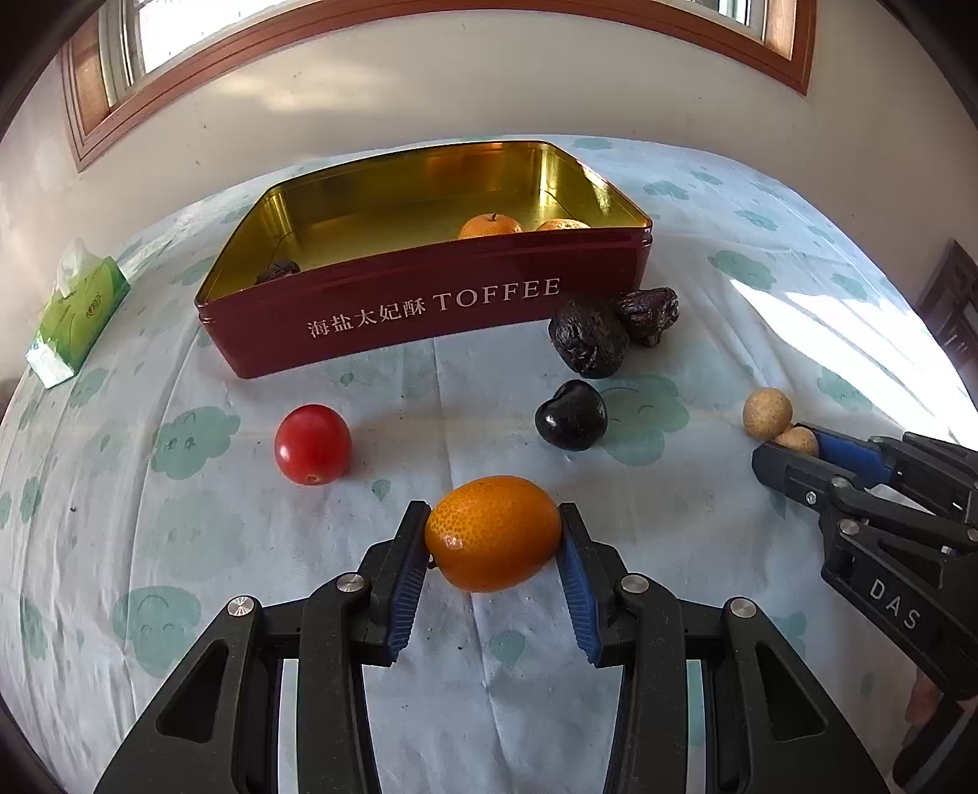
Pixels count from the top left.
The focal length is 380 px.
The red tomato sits 4.8 in from the camera.
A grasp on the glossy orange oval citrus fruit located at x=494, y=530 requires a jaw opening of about 1.5 in.
